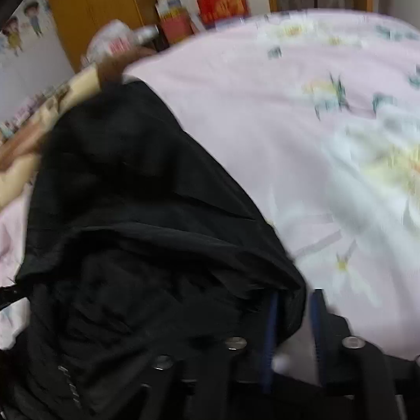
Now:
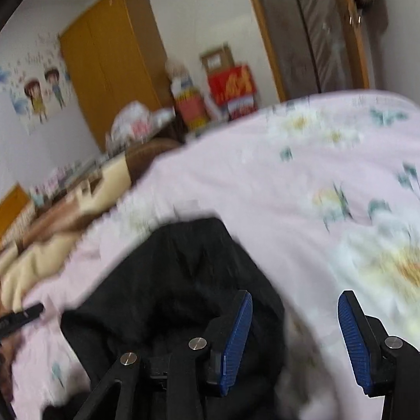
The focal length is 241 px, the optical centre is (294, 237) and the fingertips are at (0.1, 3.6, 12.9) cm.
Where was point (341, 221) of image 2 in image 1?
[336, 111]
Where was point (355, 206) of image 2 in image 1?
[354, 98]
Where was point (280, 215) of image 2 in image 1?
[261, 102]
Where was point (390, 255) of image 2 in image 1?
[401, 150]
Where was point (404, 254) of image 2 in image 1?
out of view
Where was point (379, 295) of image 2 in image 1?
[387, 195]
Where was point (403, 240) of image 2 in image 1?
[418, 137]
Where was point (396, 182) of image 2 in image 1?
[406, 83]
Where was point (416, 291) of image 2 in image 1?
out of view
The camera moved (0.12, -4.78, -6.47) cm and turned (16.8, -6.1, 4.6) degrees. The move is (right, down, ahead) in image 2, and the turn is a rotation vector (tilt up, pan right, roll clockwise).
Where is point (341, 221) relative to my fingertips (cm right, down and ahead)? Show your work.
Match in image 1: (336, 111)
Lens distortion: too large to triangulate
Depth ~ 31.6 cm
Right of the camera = (x - centre x) * depth / focal length = (341 - 294) * 31.6 / 241 = 6.2 cm
Down from the camera = (y - centre y) * depth / focal length = (221 - 237) * 31.6 / 241 = -2.1 cm
Offset = (right, down, depth) - fingertips = (6.2, -2.1, 31.6) - (0.1, 3.6, 12.9) = (6.1, -5.7, 18.7) cm
Between the fingers? no
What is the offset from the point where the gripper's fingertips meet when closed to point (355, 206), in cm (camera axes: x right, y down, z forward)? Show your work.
Match in image 1: (354, 98)
Lens distortion: too large to triangulate
Depth ~ 32.3 cm
Right of the camera ~ 8.4 cm
Down from the camera ~ -4.2 cm
Offset = (right, down, depth) - fingertips = (8.4, -4.2, 32.3) - (0.1, 3.6, 12.9) = (8.3, -7.8, 19.4) cm
Between the fingers? no
